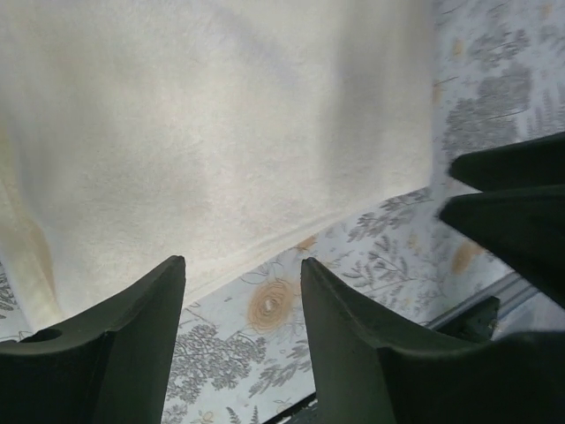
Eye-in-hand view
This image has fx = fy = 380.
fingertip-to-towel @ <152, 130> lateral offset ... 2 in to the left
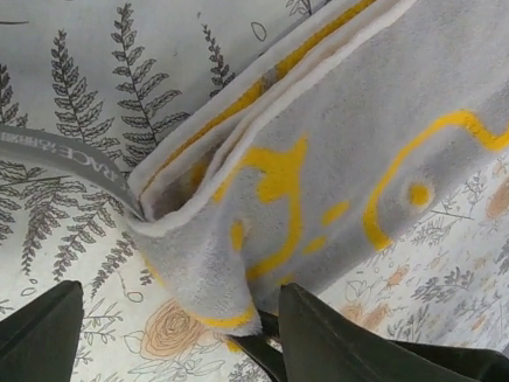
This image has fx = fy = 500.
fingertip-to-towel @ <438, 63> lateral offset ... 4 in to the right
